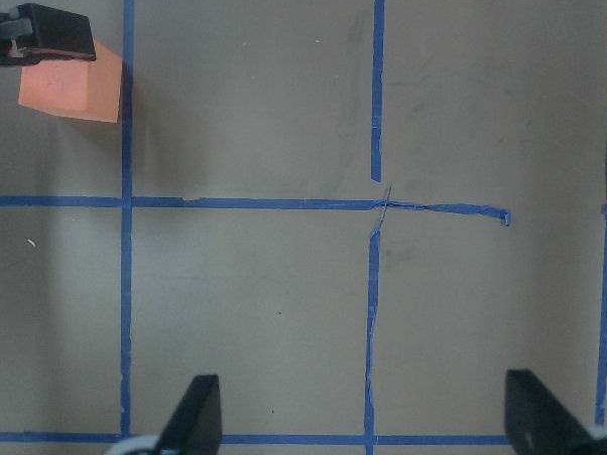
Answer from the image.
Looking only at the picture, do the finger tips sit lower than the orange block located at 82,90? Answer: yes
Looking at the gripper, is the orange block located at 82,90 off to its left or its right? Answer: left
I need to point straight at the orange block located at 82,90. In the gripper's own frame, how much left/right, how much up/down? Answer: left: 21.9 centimeters / up: 13.5 centimeters
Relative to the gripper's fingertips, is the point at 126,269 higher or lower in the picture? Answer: higher
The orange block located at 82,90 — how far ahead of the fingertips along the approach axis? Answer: approx. 25.3 centimeters
